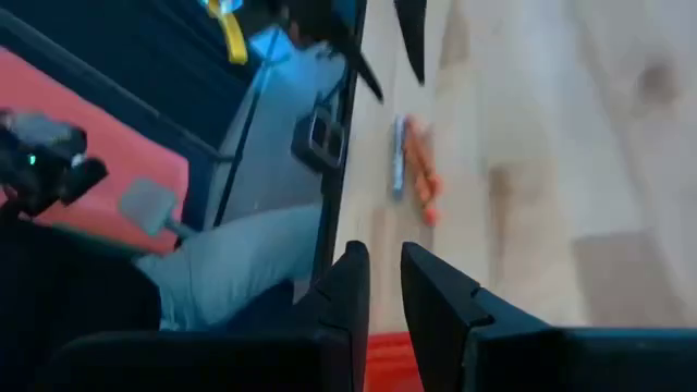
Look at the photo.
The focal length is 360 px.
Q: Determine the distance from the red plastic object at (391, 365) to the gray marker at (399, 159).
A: roughly 16.9 cm
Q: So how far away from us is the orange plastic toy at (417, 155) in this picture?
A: roughly 30.7 cm
